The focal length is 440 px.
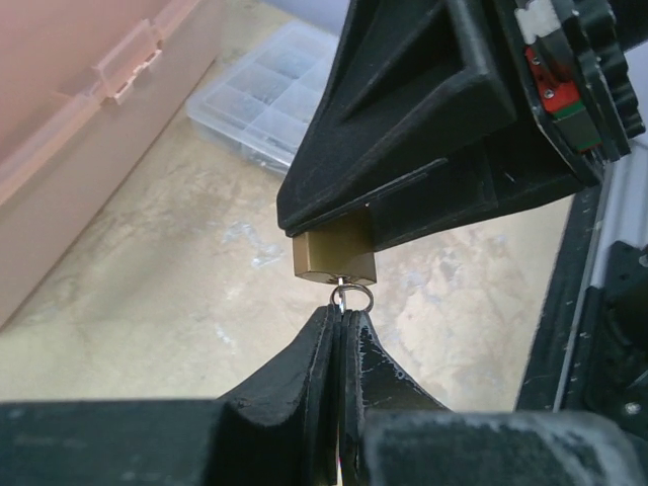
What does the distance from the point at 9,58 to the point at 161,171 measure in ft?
0.565

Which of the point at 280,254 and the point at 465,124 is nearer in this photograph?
the point at 465,124

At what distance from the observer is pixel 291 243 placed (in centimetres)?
40.5

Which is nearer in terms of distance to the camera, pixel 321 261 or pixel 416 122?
pixel 416 122

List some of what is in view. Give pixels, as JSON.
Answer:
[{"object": "small ring", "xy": [352, 297]}, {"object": "clear organiser", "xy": [266, 96]}]

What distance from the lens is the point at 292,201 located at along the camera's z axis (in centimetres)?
13.7

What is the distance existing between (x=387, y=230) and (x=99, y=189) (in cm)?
30.9

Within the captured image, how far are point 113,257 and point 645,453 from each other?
460 millimetres

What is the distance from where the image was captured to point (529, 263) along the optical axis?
1.375 ft

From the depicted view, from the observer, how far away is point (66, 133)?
30.5 cm

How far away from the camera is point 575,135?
105 mm

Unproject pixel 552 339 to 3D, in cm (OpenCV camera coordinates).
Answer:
(20.8, 8.8, 37.6)

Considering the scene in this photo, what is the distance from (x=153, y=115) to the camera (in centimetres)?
42.2

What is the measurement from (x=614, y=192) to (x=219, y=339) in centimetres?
47.0

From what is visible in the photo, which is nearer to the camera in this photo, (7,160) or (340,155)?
(340,155)

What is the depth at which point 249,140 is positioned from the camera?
1.388 ft

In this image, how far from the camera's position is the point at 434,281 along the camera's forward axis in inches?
15.59

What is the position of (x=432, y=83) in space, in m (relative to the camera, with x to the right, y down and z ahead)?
(0.026, -0.038, 0.103)
